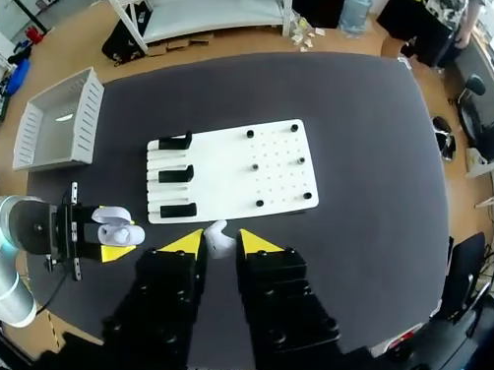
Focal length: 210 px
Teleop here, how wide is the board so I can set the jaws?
6.3 inches.
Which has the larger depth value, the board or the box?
The box.
